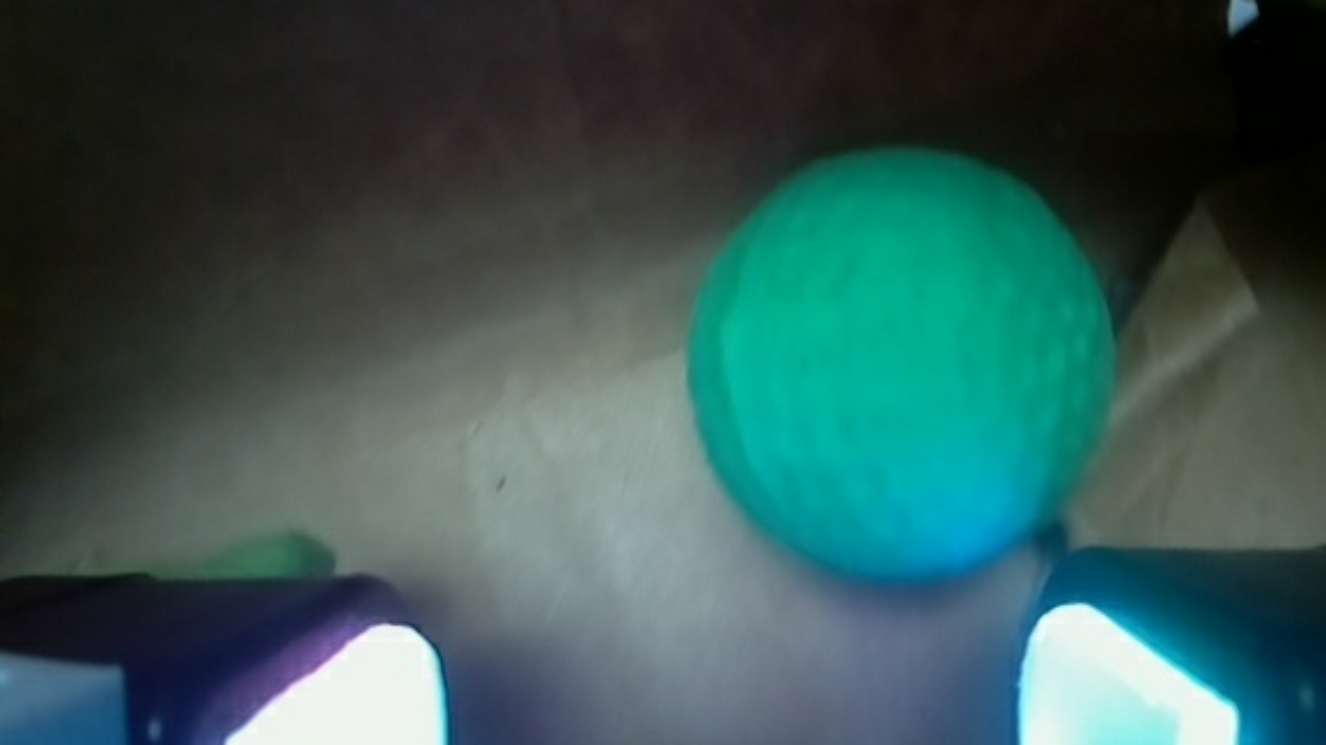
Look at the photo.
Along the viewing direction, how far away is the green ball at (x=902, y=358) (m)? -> Estimated at 0.059 m.
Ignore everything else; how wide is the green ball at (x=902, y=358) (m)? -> Something like 0.037 m.
